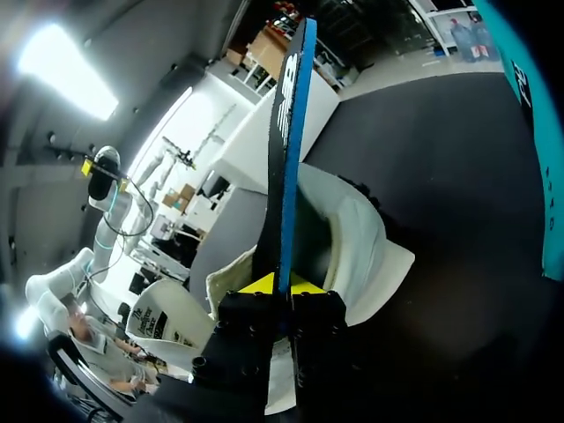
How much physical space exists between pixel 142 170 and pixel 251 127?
1430 mm

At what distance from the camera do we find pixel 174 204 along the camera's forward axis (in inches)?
145.43

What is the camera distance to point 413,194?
0.154 meters

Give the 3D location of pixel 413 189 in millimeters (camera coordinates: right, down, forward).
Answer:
(133, -19, 157)

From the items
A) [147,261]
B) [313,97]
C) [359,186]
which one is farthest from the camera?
[147,261]

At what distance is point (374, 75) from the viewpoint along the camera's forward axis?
6.848 feet

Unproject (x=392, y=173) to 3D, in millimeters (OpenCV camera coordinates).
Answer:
(127, -41, 189)

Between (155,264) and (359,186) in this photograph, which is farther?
(155,264)

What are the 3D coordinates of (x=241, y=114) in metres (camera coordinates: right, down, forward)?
(-1.095, -2.413, 4.288)

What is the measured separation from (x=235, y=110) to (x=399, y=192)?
194.23 inches

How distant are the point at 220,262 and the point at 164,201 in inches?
159.68

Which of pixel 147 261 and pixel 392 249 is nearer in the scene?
pixel 392 249

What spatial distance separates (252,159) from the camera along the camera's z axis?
330 millimetres

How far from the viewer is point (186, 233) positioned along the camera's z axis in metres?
3.879

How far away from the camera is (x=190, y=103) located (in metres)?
3.748

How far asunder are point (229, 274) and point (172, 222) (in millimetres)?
4430

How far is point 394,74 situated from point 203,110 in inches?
165.27

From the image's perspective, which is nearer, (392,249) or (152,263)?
(392,249)

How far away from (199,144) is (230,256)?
4.322 meters

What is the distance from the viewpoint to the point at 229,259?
40.7cm

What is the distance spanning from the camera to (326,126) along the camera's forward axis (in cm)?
39.5

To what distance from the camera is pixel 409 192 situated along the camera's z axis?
6.29 inches

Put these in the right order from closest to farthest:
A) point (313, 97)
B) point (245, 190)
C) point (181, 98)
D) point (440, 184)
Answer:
point (440, 184), point (313, 97), point (245, 190), point (181, 98)
